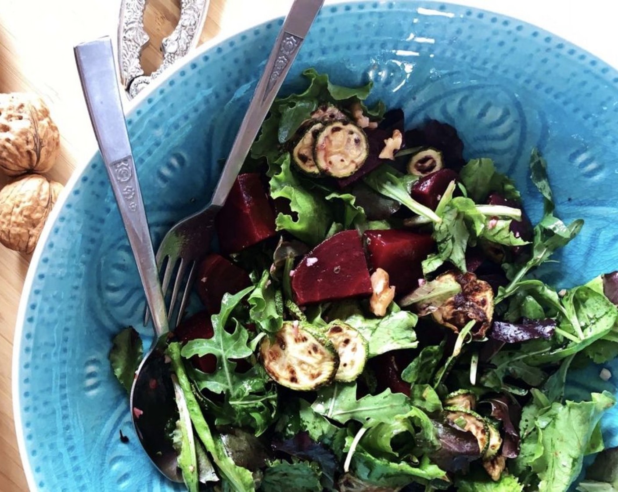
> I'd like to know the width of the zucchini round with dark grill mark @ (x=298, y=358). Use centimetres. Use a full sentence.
The span of the zucchini round with dark grill mark @ (x=298, y=358) from edge to edge is 3.7 cm.
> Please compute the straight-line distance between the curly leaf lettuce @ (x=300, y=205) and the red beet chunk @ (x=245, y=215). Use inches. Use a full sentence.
As the crow flies, the curly leaf lettuce @ (x=300, y=205) to the red beet chunk @ (x=245, y=215) is 1.0 in.
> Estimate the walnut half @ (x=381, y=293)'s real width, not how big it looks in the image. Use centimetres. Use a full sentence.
Edge to edge, the walnut half @ (x=381, y=293) spans 1.0 cm.
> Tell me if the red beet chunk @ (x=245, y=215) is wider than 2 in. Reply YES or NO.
NO
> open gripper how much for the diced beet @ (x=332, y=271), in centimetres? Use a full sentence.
The span of the diced beet @ (x=332, y=271) from edge to edge is 2.8 cm.
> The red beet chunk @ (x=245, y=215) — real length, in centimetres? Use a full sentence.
Physically, the red beet chunk @ (x=245, y=215) is about 3.9 cm in length.
